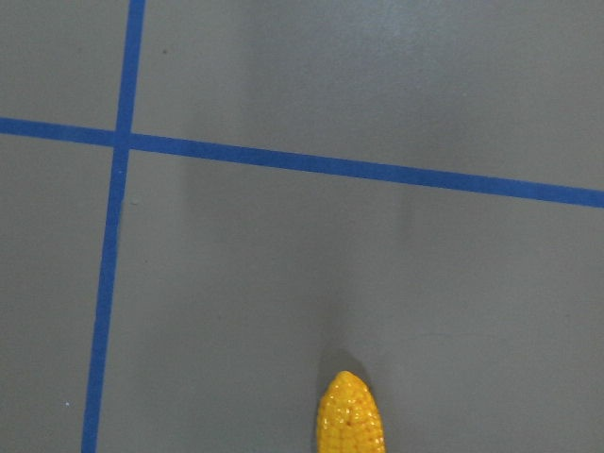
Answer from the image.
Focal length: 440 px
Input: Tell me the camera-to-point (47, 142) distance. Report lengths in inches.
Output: 11.1
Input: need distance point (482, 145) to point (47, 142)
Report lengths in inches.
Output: 10.9
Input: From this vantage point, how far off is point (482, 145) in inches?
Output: 10.5
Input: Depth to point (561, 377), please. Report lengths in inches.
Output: 10.8
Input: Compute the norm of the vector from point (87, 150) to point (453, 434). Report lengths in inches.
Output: 11.8
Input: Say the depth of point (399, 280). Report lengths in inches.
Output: 10.8
